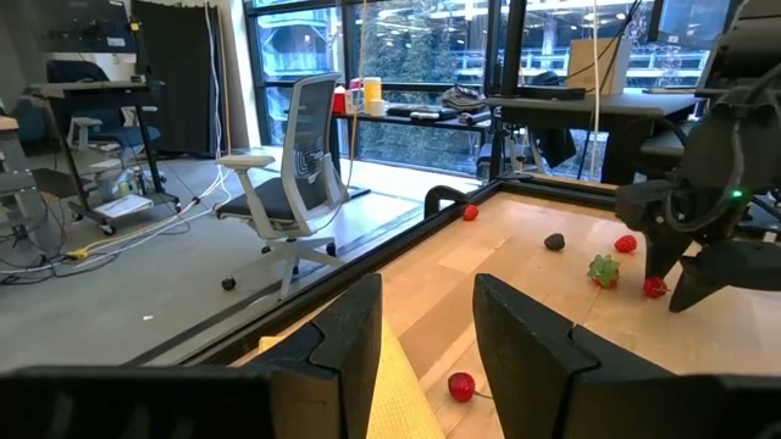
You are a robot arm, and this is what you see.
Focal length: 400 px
1. To keep clear of the red fruit near x=459, y=382, which way should the gripper head, right or left, from the camera's view?
Left.
2. If the goal is to get the tan board near x=720, y=337 nearer the photo's vertical midline, should I tap its left or right side?
Right.
